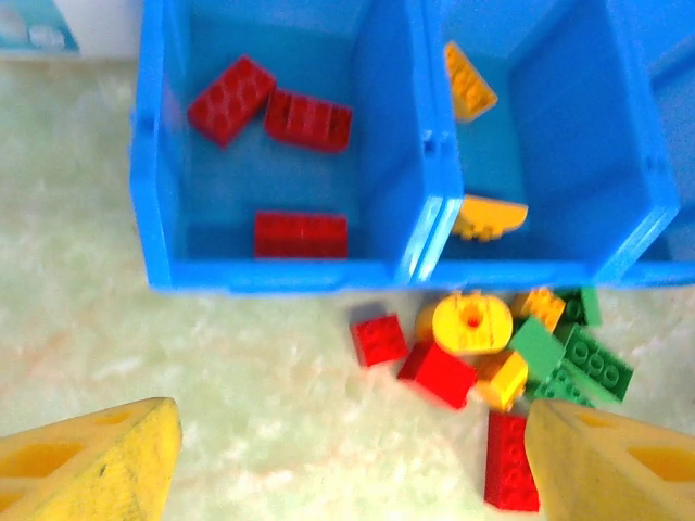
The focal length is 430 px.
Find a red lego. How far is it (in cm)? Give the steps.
Pixel: (237, 94)
Opposite edges: (201, 133), (262, 68)
Apparent size = sqrt((262 - 201)**2 + (133 - 68)**2) = 89 px
True size ~ 6.6 cm
Depth = focal length * true size / apparent size = 430 * 6.6 / 89 = 31.9 cm
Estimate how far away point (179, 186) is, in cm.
26.3
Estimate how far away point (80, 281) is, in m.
0.273
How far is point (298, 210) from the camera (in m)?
0.317
